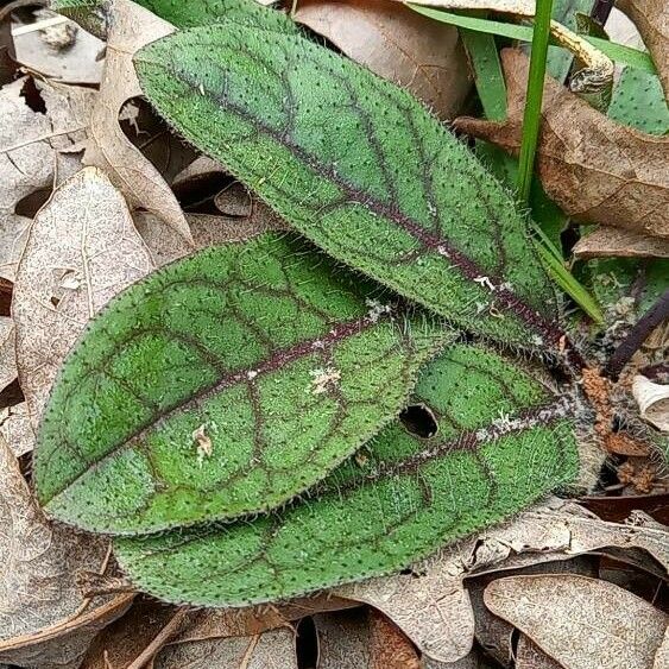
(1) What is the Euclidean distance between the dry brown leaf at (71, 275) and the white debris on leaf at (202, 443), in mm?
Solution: 40 mm
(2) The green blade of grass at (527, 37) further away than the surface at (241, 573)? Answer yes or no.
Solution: Yes
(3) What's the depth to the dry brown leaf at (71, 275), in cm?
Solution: 24.4 cm
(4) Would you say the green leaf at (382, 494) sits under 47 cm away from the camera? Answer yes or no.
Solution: Yes
